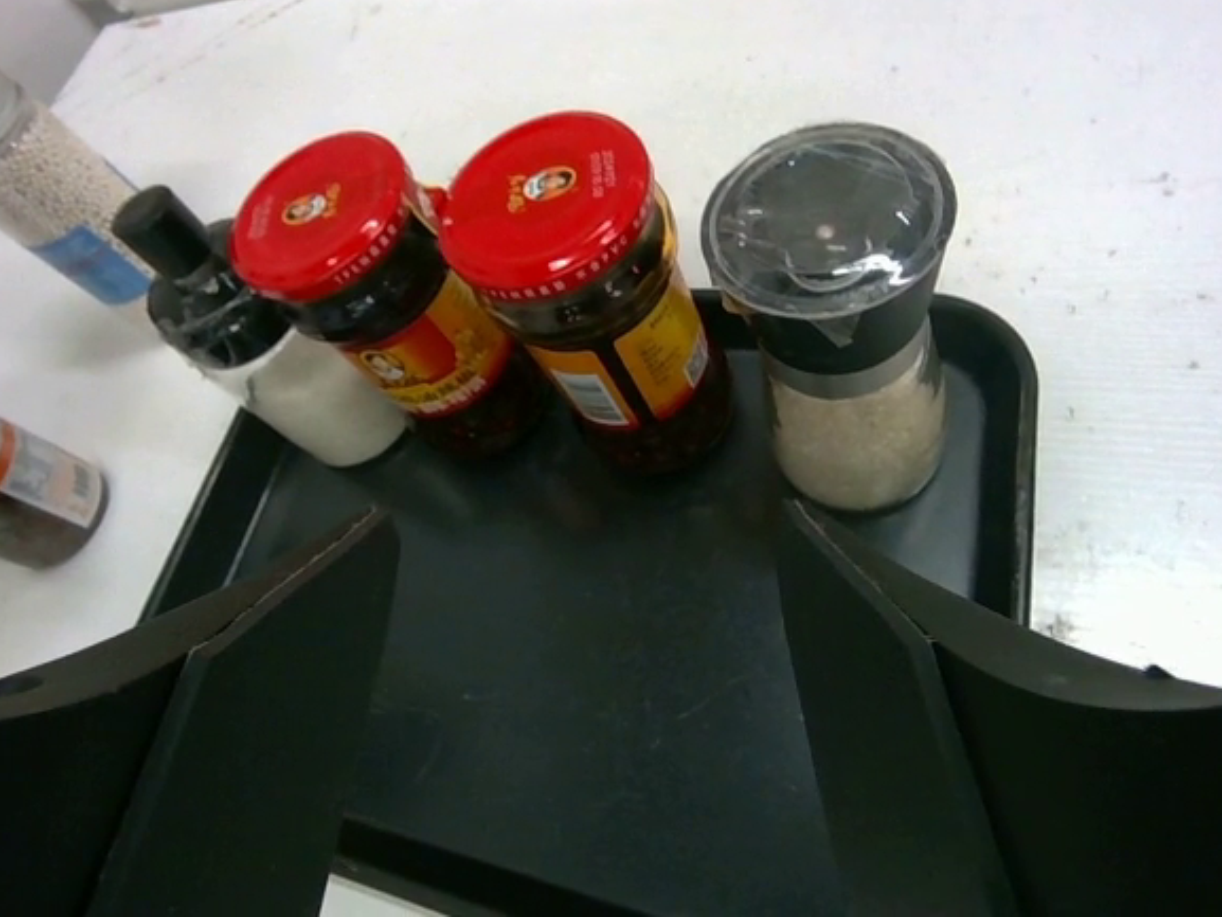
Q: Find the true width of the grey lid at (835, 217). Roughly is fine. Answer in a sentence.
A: The true width of the grey lid at (835, 217) is 6 cm.
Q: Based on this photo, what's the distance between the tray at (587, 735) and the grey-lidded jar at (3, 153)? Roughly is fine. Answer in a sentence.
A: The tray at (587, 735) and the grey-lidded jar at (3, 153) sit about 36 cm from each other.
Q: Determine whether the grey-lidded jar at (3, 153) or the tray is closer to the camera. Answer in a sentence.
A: Comparing the grey-lidded jar at (3, 153) and the tray, the smaller distance from the camera belongs to the tray.
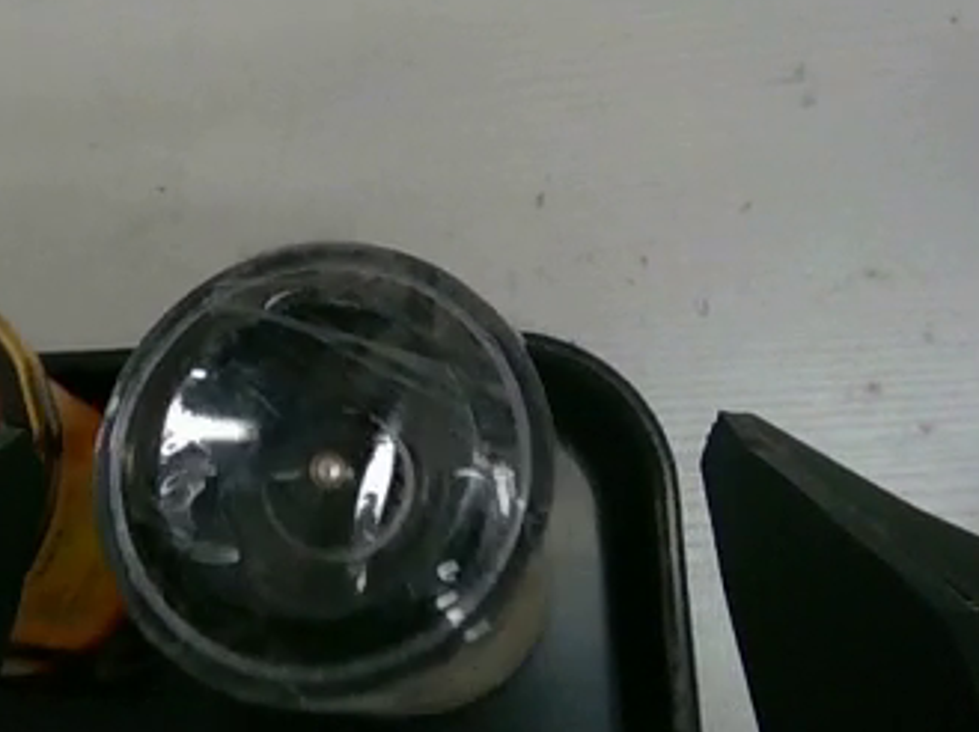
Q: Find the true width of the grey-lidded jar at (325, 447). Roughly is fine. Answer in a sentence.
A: The true width of the grey-lidded jar at (325, 447) is 6 cm.
